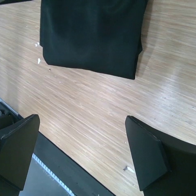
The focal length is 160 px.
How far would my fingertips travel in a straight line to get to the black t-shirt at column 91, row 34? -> 20.3 centimeters.
